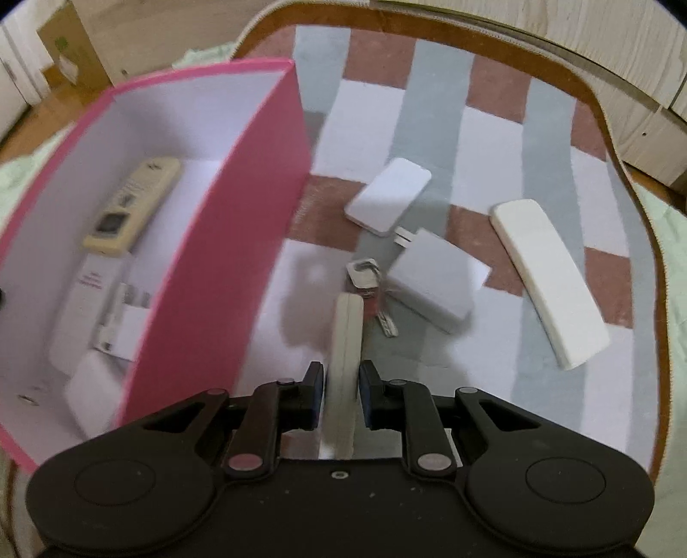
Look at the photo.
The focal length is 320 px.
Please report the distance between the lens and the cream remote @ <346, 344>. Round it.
About 14 centimeters.
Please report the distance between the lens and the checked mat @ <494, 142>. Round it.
About 27 centimeters.
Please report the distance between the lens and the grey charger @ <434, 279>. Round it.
About 19 centimeters.
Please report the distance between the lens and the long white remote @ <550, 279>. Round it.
About 19 centimeters.
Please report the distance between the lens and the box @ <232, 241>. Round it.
About 15 centimeters.
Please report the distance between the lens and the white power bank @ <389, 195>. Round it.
About 24 centimeters.
